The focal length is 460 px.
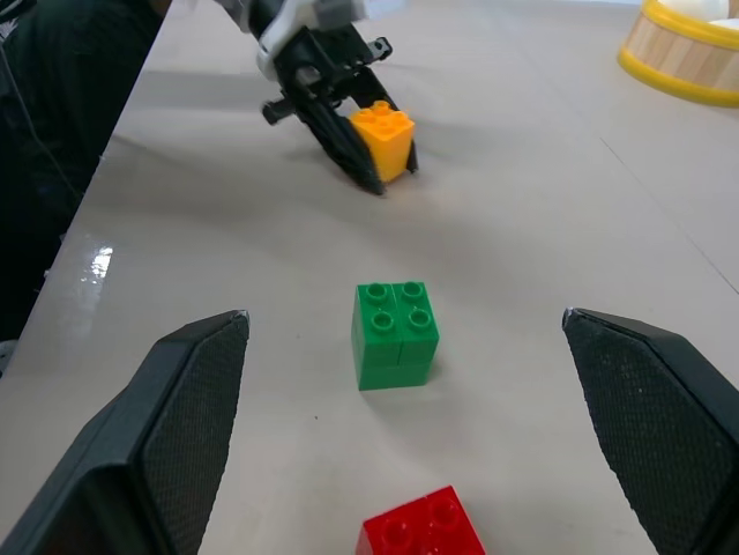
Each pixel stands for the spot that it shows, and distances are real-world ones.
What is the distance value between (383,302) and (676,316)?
164 millimetres

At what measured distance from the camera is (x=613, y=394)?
0.273ft

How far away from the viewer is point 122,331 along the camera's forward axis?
0.200m

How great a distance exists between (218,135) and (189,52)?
0.158 meters

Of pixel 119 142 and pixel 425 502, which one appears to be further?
pixel 119 142

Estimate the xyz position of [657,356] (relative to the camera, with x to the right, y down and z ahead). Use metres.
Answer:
(0.047, 0.013, 0.073)

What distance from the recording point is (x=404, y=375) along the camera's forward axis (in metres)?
0.187

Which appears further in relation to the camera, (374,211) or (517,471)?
(374,211)

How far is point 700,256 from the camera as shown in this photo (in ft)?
0.890

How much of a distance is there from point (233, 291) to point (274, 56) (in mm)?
143

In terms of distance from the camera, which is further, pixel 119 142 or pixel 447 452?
pixel 119 142

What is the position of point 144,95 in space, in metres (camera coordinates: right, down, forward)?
(-0.167, -0.139, 0.345)

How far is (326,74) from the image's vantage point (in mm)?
261

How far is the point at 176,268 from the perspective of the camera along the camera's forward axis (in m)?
0.228

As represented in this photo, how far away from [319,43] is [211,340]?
0.232 meters

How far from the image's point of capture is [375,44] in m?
0.301

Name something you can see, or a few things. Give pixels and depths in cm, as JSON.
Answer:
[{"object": "red cube", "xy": [426, 526], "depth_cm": 12.1}, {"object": "green cube", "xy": [395, 333], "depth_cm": 17.2}, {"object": "held yellow-orange cube", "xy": [383, 138], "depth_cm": 27.0}]

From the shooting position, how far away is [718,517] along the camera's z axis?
2.38 inches
